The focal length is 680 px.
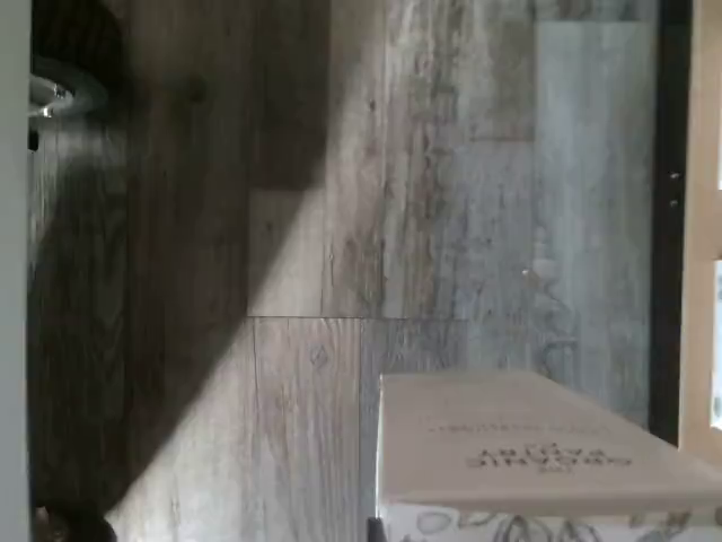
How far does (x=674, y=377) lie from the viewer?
0.525 metres

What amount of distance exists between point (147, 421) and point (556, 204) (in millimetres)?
385

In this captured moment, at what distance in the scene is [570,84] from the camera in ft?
1.847

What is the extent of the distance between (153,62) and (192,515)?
0.379m

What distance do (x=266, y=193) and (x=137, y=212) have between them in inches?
4.33

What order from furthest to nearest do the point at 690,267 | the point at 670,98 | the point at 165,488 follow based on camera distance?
the point at 165,488
the point at 670,98
the point at 690,267

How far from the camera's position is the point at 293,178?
0.569 m

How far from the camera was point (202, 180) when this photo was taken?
22.48 inches

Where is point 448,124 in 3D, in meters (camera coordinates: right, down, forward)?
(0.065, -0.132, 0.566)

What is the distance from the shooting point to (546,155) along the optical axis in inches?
22.19

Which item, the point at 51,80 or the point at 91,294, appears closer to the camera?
the point at 51,80

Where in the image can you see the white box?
(529, 451)

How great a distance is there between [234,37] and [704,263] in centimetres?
41.0

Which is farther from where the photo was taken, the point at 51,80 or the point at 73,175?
the point at 73,175

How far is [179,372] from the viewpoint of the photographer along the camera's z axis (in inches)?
22.43

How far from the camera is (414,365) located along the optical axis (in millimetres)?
566

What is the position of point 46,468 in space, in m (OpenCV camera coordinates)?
(-0.271, 0.154, 0.573)

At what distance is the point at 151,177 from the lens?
0.572 metres
